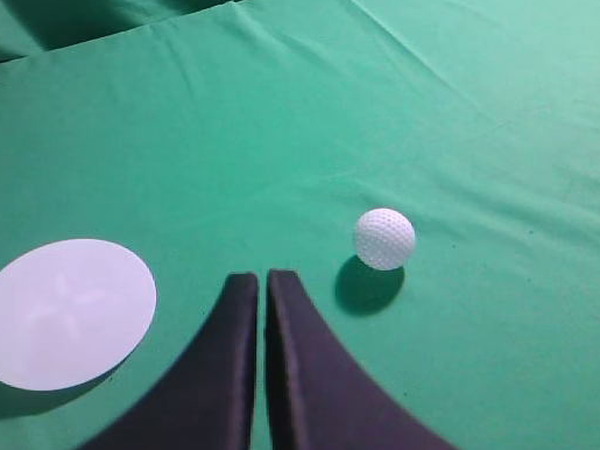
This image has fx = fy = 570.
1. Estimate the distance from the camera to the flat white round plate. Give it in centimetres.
38.7 centimetres
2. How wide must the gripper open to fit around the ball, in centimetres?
3.7 centimetres
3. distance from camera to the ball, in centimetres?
36.1 centimetres
